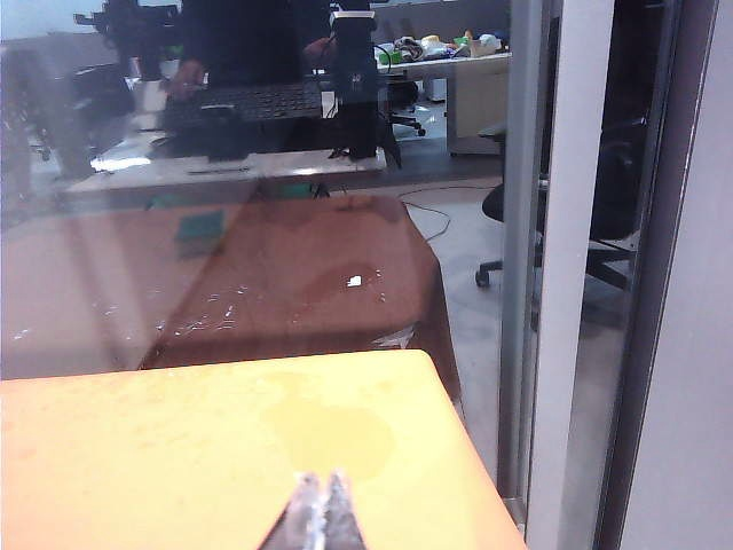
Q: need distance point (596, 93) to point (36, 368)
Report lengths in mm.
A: The distance separating point (596, 93) and point (36, 368) is roughly 585 mm.
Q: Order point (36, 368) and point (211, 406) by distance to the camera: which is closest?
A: Of point (36, 368) and point (211, 406), the shallower in depth is point (211, 406).
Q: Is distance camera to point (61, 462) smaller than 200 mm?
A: no
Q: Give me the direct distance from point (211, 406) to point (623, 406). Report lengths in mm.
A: The distance from point (211, 406) to point (623, 406) is 428 mm.
